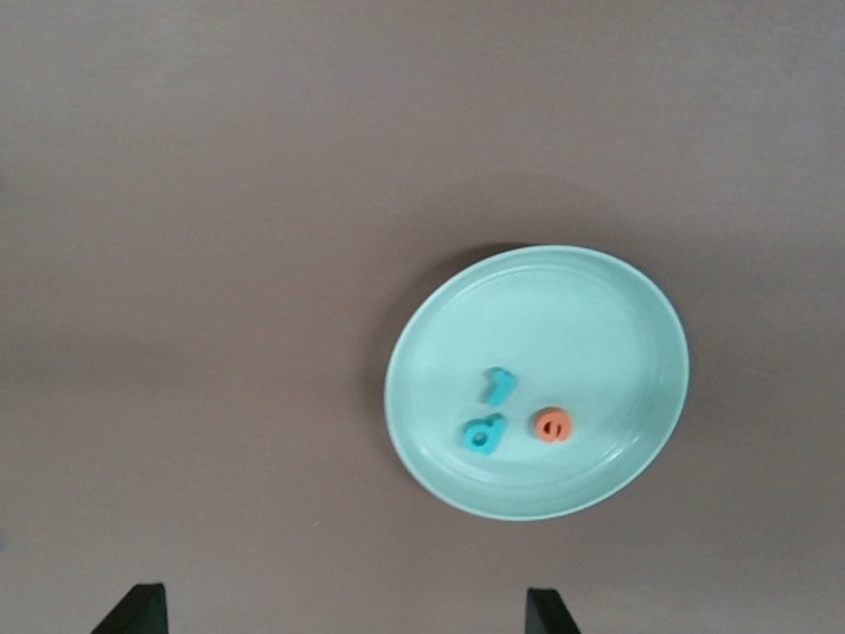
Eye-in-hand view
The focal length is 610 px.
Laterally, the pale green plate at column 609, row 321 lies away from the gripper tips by 0.155 m to the right.
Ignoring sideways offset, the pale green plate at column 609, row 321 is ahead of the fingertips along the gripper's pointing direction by 0.242 m.
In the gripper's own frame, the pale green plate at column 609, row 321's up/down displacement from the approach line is 0.070 m up.
